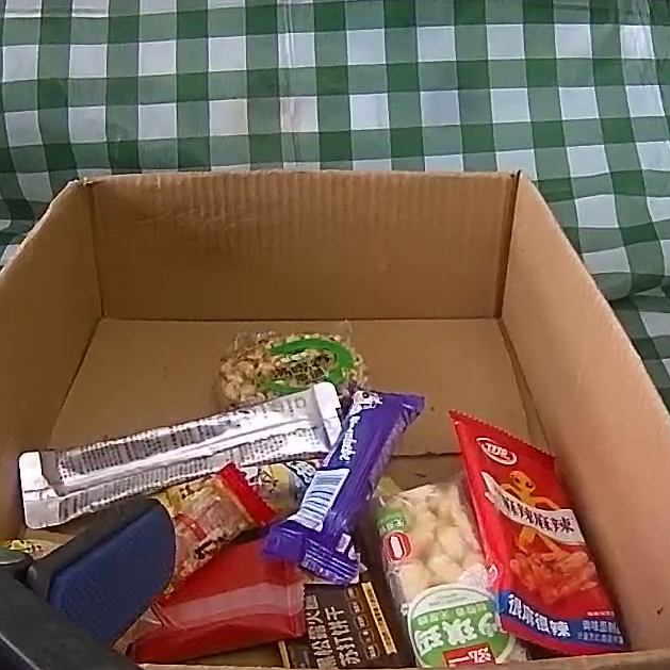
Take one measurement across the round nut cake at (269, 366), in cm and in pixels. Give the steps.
Actual size: about 7.6 cm
Opposite edges: (218, 374), (357, 354)
Size in the image = sqrt((357 - 218)^2 + (374 - 354)^2) = 140 px
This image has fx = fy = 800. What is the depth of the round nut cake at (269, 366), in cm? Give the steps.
Distance = focal length * actual size / size in the image = 800 * 7.6 / 140 = 43.4 cm
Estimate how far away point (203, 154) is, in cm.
64.4
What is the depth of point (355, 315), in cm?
51.5
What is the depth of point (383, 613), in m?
0.298
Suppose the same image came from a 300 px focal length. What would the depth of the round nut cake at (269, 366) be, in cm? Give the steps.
Distance = focal length * actual size / size in the image = 300 * 7.6 / 140 = 16.3 cm
